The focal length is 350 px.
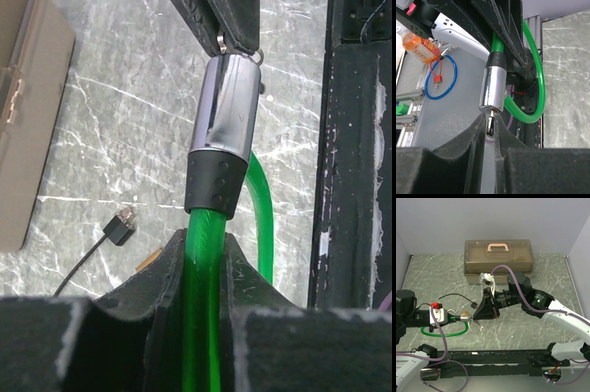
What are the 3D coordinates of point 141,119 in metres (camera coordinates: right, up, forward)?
(-0.084, 0.120, 0.563)

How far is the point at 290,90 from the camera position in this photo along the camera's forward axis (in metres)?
0.501

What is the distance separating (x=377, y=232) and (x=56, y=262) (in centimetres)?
44.6

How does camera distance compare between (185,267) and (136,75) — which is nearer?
(185,267)

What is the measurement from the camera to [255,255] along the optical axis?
0.450m

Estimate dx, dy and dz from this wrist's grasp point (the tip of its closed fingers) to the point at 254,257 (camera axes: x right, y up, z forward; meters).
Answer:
(0.070, -0.061, 0.300)

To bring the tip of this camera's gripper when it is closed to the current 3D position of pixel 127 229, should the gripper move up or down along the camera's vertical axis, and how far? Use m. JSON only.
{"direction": "down", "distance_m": 0.028}

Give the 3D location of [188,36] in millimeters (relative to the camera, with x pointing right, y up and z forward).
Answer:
(-12, 263, 583)

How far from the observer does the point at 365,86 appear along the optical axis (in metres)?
0.466

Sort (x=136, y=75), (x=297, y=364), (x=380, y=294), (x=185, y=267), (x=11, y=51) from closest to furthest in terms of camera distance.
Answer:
(x=297, y=364) < (x=185, y=267) < (x=380, y=294) < (x=11, y=51) < (x=136, y=75)

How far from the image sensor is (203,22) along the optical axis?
130mm

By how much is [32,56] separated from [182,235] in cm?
51.9

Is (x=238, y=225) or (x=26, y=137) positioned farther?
(x=26, y=137)

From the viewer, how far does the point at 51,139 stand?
60.5cm

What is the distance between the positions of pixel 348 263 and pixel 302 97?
238mm

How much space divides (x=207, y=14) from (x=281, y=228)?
35.5 cm

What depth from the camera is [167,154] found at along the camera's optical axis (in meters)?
0.532

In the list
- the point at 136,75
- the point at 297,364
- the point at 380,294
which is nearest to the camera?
the point at 297,364

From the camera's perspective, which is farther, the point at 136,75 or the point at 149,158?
the point at 136,75

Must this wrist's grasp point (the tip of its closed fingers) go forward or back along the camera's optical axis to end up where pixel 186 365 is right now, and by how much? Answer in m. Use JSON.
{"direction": "back", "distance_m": 0.048}

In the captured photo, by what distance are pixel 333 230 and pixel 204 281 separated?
366 mm

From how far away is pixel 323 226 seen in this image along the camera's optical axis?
435mm

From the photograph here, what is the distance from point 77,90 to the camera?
620mm

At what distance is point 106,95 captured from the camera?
0.598 m

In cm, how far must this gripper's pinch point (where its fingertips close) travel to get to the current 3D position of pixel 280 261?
31.4

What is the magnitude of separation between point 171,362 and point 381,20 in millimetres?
557

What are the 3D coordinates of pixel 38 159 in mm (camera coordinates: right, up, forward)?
(-247, 57, 573)
